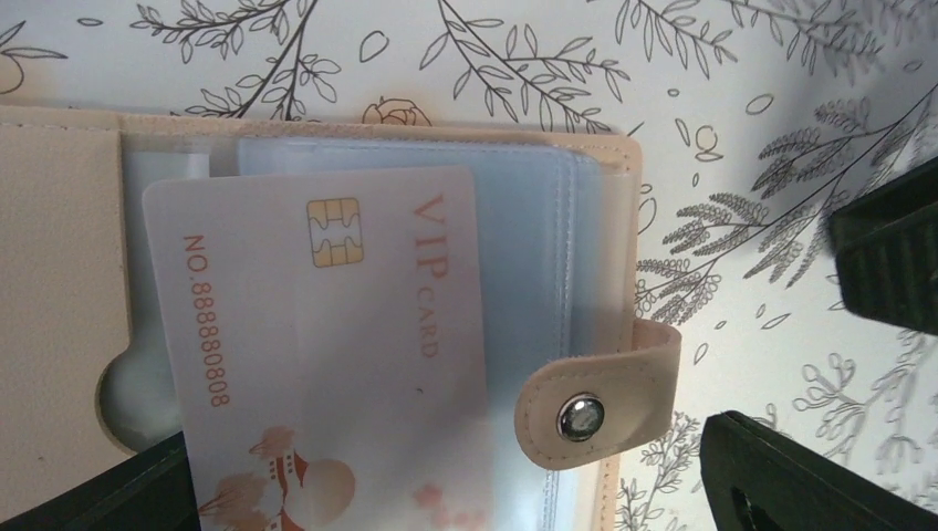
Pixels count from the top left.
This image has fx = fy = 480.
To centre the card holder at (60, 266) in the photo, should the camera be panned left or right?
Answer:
left
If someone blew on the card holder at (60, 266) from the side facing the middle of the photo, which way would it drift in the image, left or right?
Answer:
left
